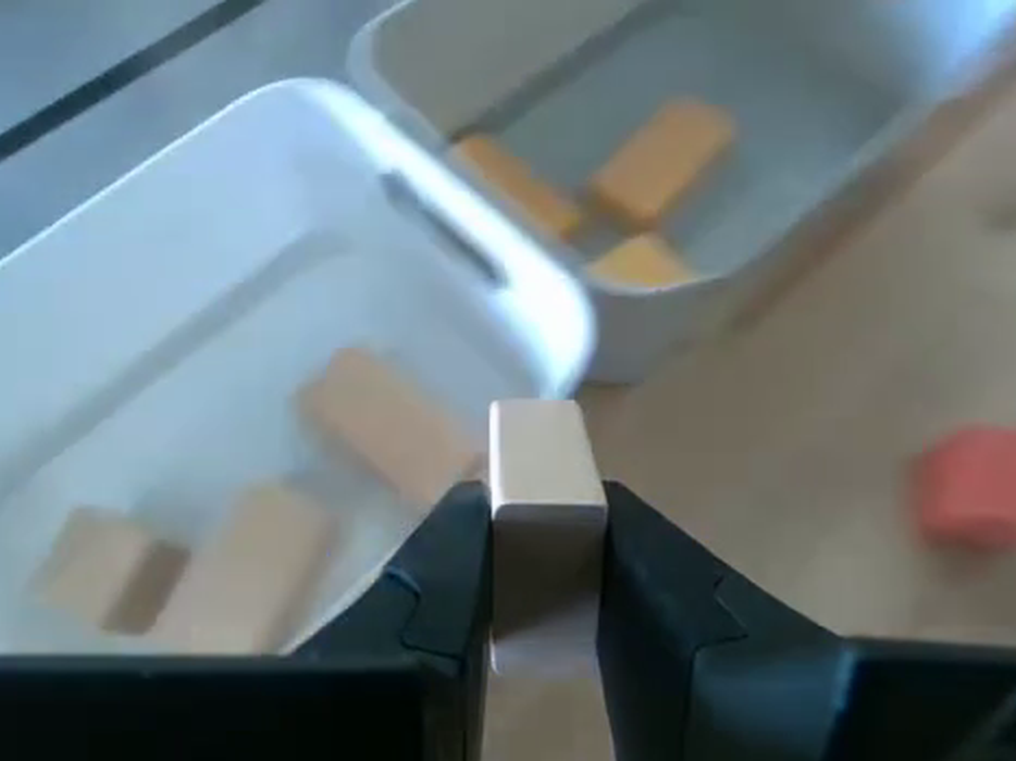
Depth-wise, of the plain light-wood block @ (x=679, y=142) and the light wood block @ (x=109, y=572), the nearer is the light wood block.
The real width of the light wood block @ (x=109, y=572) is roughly 1.5 in.
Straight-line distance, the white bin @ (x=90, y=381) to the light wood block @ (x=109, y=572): 3.0 in.
